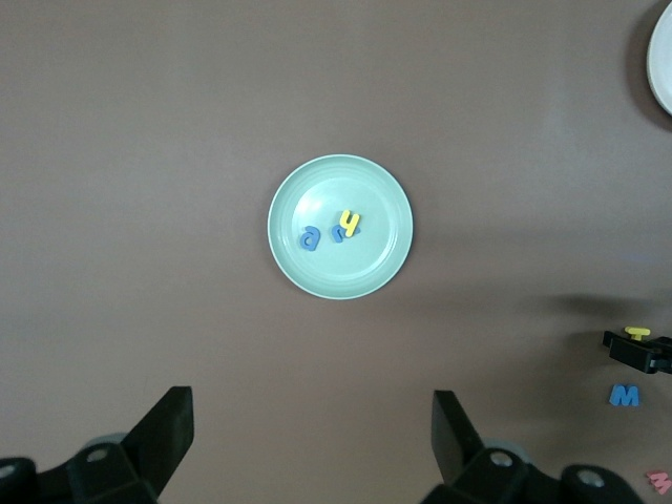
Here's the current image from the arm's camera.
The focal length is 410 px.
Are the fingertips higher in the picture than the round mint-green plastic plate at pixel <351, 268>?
no
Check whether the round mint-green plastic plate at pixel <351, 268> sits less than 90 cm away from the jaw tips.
yes
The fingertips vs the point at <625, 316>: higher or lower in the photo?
lower
